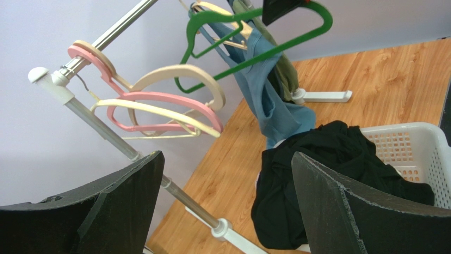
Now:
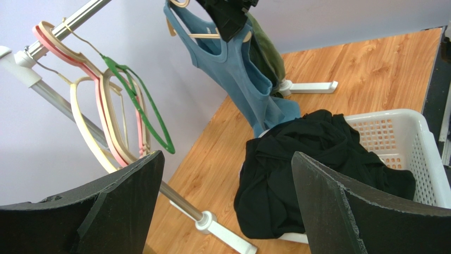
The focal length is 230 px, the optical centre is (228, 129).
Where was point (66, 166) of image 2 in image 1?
[88, 173]
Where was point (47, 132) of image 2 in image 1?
[71, 141]
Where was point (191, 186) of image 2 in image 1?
[206, 193]
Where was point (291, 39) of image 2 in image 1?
[303, 47]
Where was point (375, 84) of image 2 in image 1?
[390, 94]
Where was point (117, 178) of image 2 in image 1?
on the gripper
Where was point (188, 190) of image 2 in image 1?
[203, 197]
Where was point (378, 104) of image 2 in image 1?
[394, 114]
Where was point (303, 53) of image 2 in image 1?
[316, 61]
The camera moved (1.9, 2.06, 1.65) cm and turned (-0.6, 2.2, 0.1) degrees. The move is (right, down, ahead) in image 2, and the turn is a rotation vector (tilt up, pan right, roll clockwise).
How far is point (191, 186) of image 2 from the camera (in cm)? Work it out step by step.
In image 1: (206, 193)
Lens distortion: small
With the camera's turn undone = (206, 193) rotated by (0.6, -2.2, -0.1) degrees = (197, 191)
Parallax in x = 197 - 191 = 6 px, too small to triangulate
Estimated depth ≈ 79.4 cm
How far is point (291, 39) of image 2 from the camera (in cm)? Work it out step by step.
In image 1: (303, 47)
Lens distortion: small
With the camera's turn undone = (303, 47) rotated by (0.6, -2.2, -0.1) degrees = (293, 45)
Parallax in y = 45 - 39 = 6 px, too small to triangulate
Estimated depth ≈ 101.1 cm
